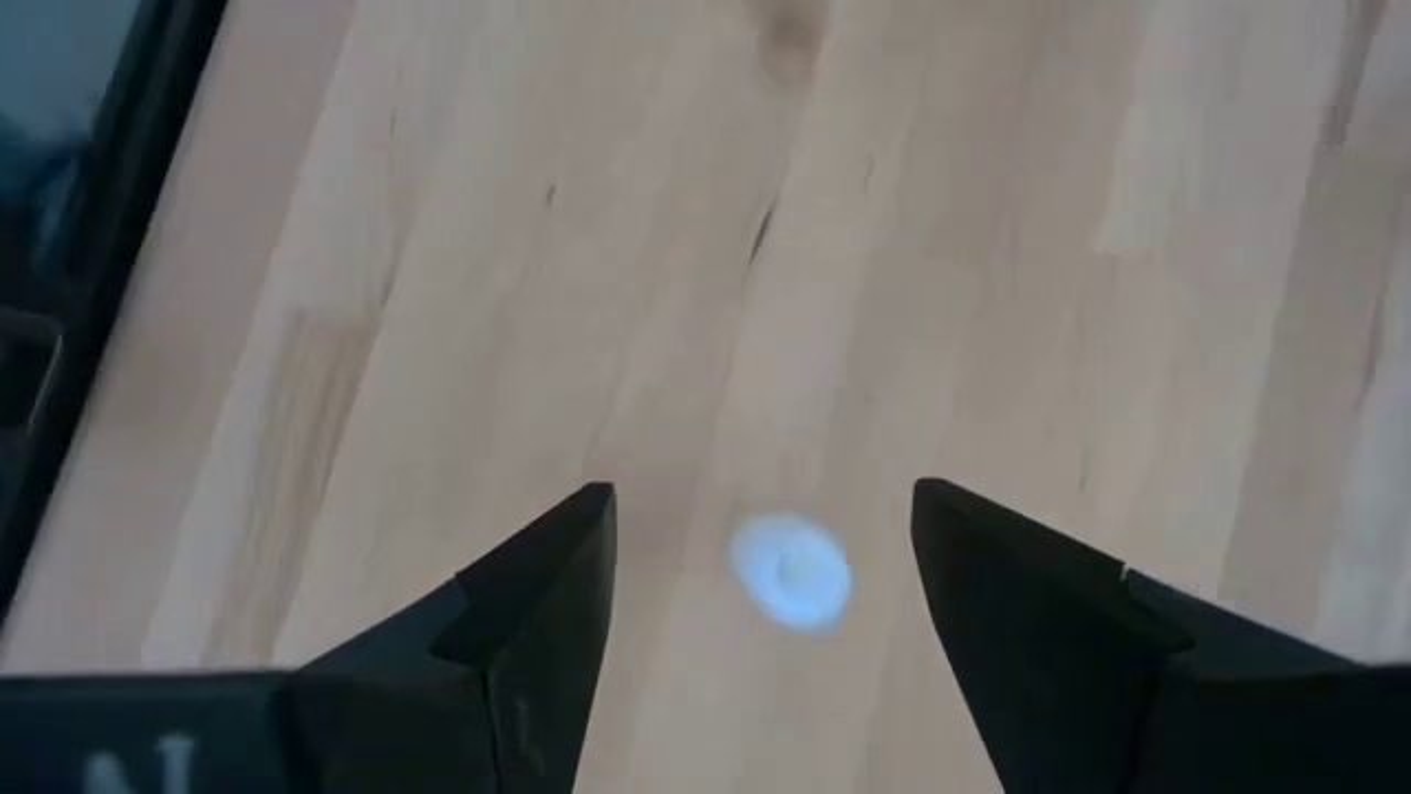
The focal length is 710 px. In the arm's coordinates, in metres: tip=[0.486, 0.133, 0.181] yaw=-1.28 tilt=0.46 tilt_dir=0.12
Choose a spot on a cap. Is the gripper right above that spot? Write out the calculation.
Cap: pixel (792, 572)
Going straight down, the gripper lands at: (692, 480)
Offset right in the image ≈ 0.041 m
Offset up in the image ≈ -0.037 m
Image right, in the arm's axes = (cos(yaw), sin(yaw)) = (cos(-1.28), sin(-1.28)) = (0.287, -0.958)
Image up, in the arm's axes = (-sin(yaw), cos(yaw)) = (0.958, 0.287)
Move = offset right · image right + offset up · image up = 0.041 · (0.287, -0.958) + (-0.037) · (0.958, 0.287) = (-0.024, -0.050) m
New position = tip + move = (0.486, 0.133) + (-0.024, -0.050) = (0.462, 0.083) m
Distance to move = √((-0.024)² + (-0.050)²) = 0.055 m
Lined up (within 0.02 m)? 0.055 ≥ 0.02, so no
